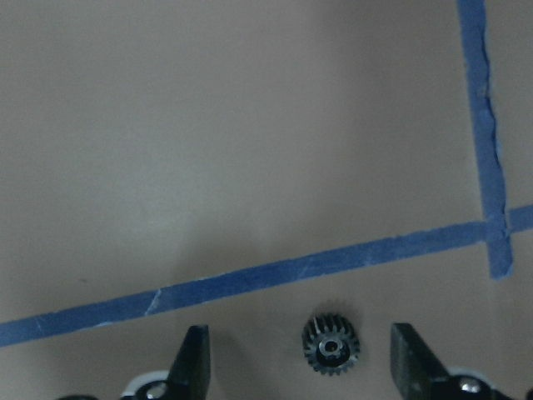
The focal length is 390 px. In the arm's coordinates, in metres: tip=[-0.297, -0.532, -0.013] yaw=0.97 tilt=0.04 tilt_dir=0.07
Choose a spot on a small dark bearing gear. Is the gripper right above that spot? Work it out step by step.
Small dark bearing gear: at (331, 345)
Where the gripper would land: (298, 340)
Offset right in the picture ≈ 0.013 m
Offset up in the picture ≈ -0.001 m
Picture right, in the arm's axes = (cos(yaw), sin(yaw)) = (cos(0.97), sin(0.97)) = (0.565, 0.825)
Picture up, in the arm's axes = (-sin(yaw), cos(yaw)) = (-0.825, 0.565)
Move = offset right × picture right + offset up × picture up = 0.013 × (0.565, 0.825) + (-0.001) × (-0.825, 0.565) = (0.008, 0.010) m
New position = tip + move = (-0.297, -0.532) + (0.008, 0.010) = (-0.289, -0.522) m
Length of the move = √(0.008² + 0.010²) = 0.013 m
Lined up (within 0.02 m)? 0.013 < 0.02, so yes
